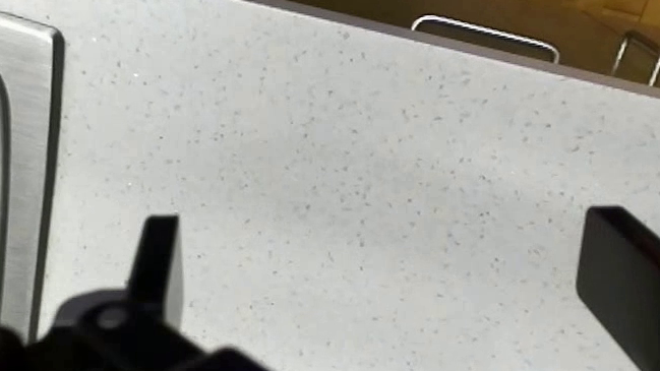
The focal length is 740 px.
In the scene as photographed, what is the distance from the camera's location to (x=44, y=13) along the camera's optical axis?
436 millimetres

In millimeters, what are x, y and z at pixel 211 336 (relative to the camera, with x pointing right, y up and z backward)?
(-82, -104, -508)

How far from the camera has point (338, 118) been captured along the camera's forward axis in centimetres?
44.5

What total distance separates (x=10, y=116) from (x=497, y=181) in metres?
0.31

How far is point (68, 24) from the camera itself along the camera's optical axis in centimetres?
43.6

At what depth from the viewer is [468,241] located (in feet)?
1.53

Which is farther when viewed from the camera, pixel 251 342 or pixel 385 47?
pixel 251 342

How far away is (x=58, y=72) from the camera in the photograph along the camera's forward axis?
1.464 ft

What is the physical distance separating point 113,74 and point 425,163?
19.8 centimetres

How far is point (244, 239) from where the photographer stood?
47.9 cm

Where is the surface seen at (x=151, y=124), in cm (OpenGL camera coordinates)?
(-11.3, 3.8, -45.6)

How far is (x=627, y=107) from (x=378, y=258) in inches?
6.56

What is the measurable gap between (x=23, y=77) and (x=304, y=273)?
219 mm

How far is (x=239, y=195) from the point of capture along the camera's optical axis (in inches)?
18.43

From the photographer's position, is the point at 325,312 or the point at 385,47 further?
the point at 325,312

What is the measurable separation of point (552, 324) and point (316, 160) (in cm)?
17.8

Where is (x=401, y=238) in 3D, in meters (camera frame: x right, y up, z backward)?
(0.043, -0.033, -0.470)

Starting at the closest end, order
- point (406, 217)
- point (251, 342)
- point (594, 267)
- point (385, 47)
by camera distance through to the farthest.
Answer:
1. point (594, 267)
2. point (385, 47)
3. point (406, 217)
4. point (251, 342)

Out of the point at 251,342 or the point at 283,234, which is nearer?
the point at 283,234

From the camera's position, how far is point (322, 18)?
42.6cm

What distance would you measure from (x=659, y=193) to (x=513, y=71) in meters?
0.11

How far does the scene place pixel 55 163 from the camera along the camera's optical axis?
18.52 inches

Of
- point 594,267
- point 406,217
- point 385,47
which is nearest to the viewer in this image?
point 594,267
